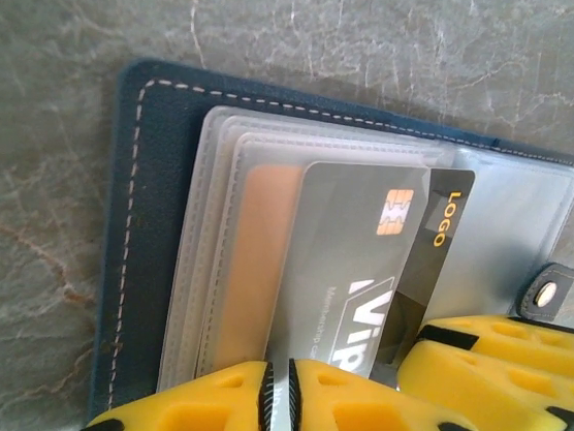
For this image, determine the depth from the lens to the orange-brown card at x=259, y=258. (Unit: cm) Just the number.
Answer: 7.9
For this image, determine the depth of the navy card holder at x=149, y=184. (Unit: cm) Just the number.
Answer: 6.8
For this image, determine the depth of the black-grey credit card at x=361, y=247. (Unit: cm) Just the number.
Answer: 9.3
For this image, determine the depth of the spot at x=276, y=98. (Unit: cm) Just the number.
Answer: 7.8
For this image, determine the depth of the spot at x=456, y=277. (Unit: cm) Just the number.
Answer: 12.3
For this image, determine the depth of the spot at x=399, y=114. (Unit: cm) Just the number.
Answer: 9.8
